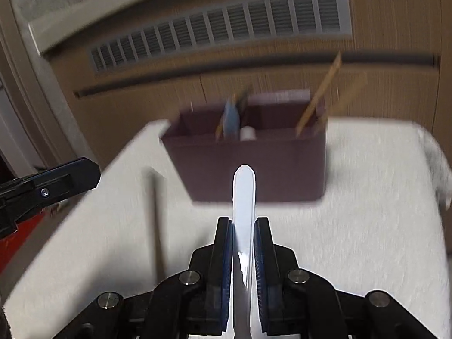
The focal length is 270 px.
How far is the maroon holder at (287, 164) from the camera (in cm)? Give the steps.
Actual span: about 17.3 cm
Edge pixels: (169, 155), (325, 150)
Span in pixels = sqrt((325 - 169)^2 + (155 - 150)^2) = 156 px
Distance from the camera = focal length * actual span / span in pixels = 270 * 17.3 / 156 = 29.9 cm
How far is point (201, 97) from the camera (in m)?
0.522
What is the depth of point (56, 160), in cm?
67.7
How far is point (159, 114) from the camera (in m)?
0.587
